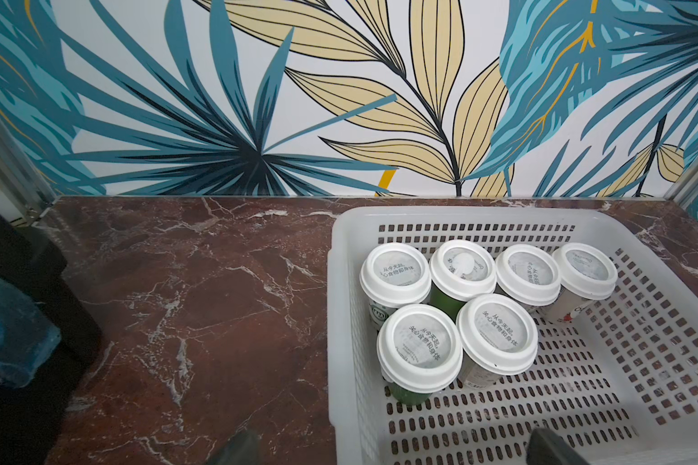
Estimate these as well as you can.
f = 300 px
The pale grey-white perforated plastic basket at pixel (614, 384) sits, compared with the yogurt cup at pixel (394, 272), to the right in the photo.
The way the yogurt cup must go, vertically in the frame, to land at the pale grey-white perforated plastic basket at pixel (614, 384) is down.
